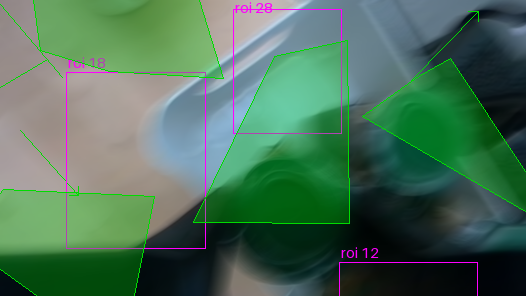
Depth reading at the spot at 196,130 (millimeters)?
204 millimeters
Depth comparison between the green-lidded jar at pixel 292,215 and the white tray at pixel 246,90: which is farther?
the white tray
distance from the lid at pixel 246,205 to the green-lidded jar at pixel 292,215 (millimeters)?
16 millimeters
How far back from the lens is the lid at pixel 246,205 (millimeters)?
86 millimeters
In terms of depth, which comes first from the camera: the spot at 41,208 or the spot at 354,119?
the spot at 354,119
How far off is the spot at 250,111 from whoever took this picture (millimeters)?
210 millimeters
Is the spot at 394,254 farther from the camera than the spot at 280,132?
no
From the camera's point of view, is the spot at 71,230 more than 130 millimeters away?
yes
